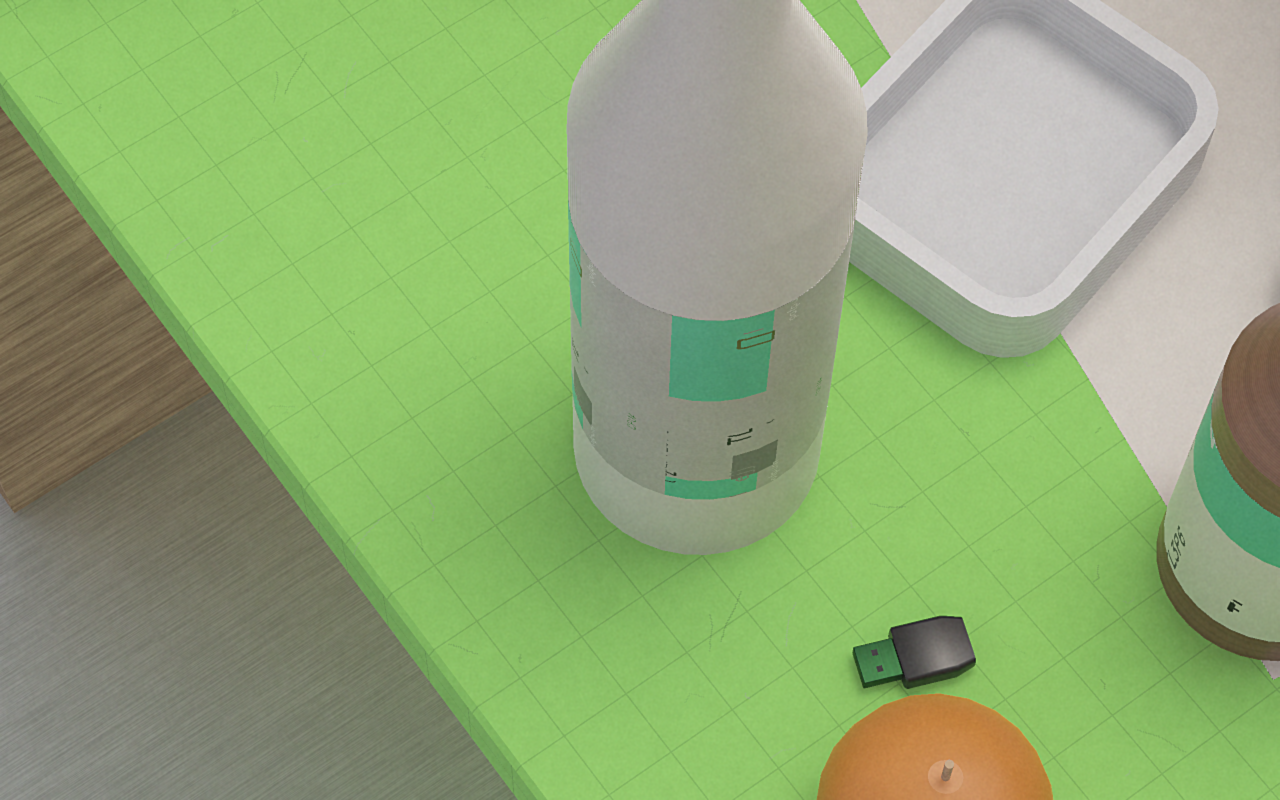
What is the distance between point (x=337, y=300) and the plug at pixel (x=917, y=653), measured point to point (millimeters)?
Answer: About 215 mm.
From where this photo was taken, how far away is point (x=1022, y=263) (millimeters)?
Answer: About 949 mm.
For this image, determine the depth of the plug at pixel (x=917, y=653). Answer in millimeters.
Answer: About 885 mm.
